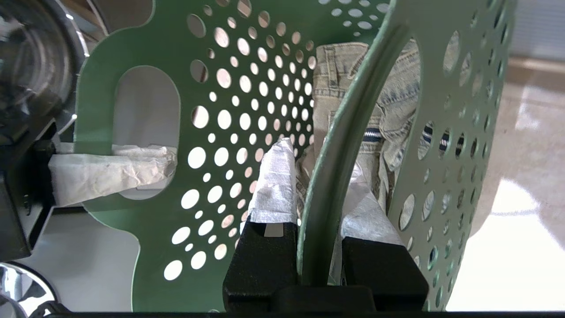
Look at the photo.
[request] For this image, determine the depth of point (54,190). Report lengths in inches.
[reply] 7.1 inches
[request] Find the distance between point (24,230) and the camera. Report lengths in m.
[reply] 0.155 meters
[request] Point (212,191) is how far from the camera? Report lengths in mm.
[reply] 235 millimeters
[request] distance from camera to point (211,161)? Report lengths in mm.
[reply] 232 millimeters
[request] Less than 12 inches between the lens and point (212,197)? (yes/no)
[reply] yes
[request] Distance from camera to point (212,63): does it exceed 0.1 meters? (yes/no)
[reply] yes
